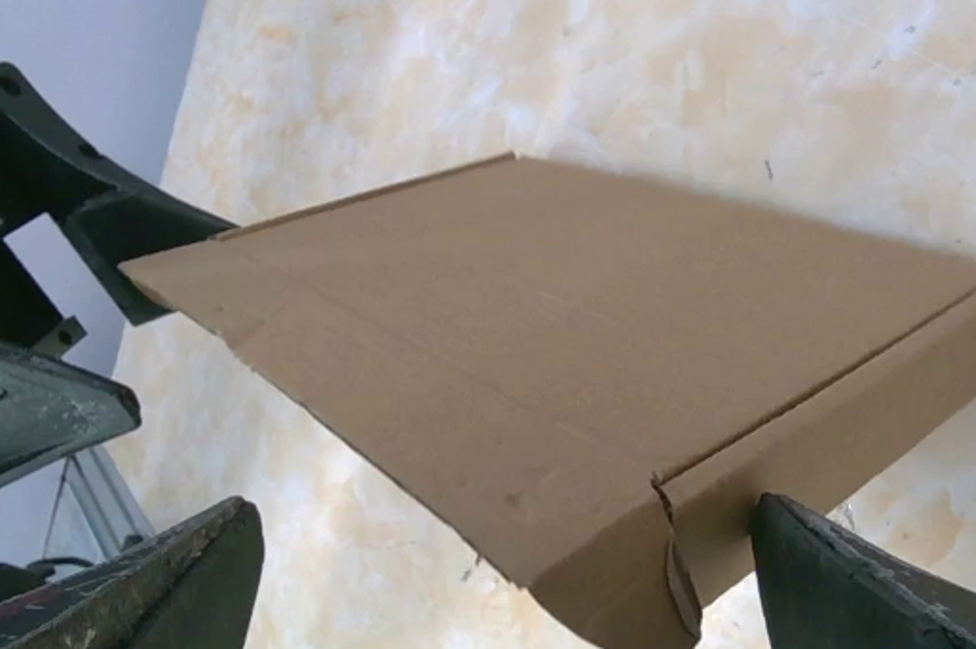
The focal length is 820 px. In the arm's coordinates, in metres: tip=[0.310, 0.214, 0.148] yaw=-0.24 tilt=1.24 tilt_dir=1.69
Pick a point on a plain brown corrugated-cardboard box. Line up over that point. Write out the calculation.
Plain brown corrugated-cardboard box: at (608, 352)
Going straight down, the gripper lands at: (506, 513)
Error right in the image ≈ -0.002 m
Error up in the image ≈ 0.038 m
Image right, in the arm's axes = (cos(yaw), sin(yaw)) = (cos(-0.24), sin(-0.24)) = (0.971, -0.238)
Image up, in the arm's axes = (-sin(yaw), cos(yaw)) = (0.238, 0.971)
Move = error right × image right + error up × image up = -0.002 × (0.971, -0.238) + 0.038 × (0.238, 0.971) = (0.007, 0.037) m
New position = tip + move = (0.310, 0.214) + (0.007, 0.037) = (0.317, 0.251) m
Length of the move = √(0.007² + 0.037²) = 0.038 m
Already lined up (within 0.02 m)? 0.038 ≥ 0.02, so no
